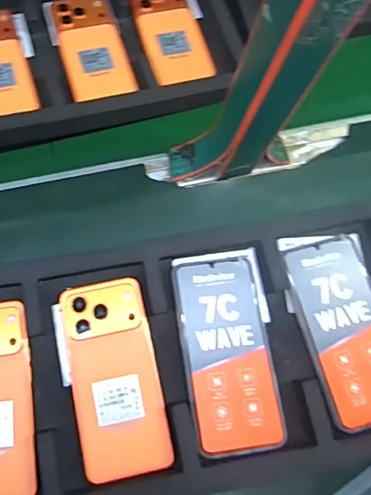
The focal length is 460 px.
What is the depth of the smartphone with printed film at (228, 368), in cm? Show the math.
Edge pixels: (209, 257), (244, 453)
True span across the line of sight ≈ 18.0 cm
Span in pixels = √((244 - 209)² + (453 - 257)²) = 199 px
Depth = focal length × true span / span in pixels = 460 × 18.0 / 199 = 41.6 cm
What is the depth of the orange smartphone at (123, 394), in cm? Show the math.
Edge pixels: (94, 283), (130, 478)
True span across the line of sight ≈ 17.7 cm
Span in pixels = √((130 - 94)² + (478 - 283)²) = 198 px
Depth = focal length × true span / span in pixels = 460 × 17.7 / 198 = 41.1 cm
